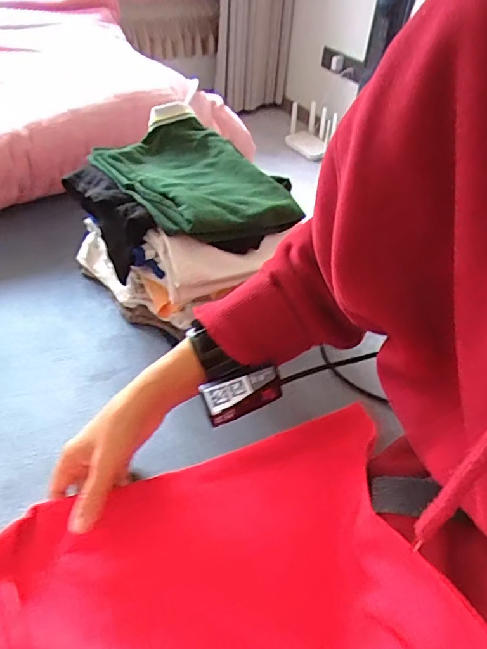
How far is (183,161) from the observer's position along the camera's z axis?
635 mm

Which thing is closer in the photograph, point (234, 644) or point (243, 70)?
point (234, 644)

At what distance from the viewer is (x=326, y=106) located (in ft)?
7.117

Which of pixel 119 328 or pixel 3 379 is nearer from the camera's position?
pixel 3 379

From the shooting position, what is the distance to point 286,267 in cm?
41.3

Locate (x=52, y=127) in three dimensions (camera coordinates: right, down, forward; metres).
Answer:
(-0.274, -0.284, 0.698)

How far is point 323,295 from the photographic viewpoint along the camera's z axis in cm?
43.0

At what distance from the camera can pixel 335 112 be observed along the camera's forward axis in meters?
2.109

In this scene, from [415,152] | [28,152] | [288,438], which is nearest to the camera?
[415,152]

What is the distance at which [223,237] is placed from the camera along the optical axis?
0.525 meters

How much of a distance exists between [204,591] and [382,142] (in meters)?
0.355

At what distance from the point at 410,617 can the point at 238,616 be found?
0.452ft

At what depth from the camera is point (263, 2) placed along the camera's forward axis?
243.3 centimetres

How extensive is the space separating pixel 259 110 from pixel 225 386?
7.310 ft

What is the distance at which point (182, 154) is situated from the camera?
645 millimetres

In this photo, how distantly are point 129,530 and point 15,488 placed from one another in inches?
4.74

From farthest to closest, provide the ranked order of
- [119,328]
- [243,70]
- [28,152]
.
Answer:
1. [243,70]
2. [28,152]
3. [119,328]

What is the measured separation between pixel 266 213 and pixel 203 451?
0.879 ft

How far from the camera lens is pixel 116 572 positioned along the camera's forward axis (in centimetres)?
38.8

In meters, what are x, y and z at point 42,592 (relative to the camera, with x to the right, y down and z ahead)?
(-0.154, 0.206, 0.371)

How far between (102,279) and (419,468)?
0.456 metres

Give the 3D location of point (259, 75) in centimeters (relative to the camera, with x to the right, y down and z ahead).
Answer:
(8.2, -127.2, 247.1)

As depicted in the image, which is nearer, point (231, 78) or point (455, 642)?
point (455, 642)
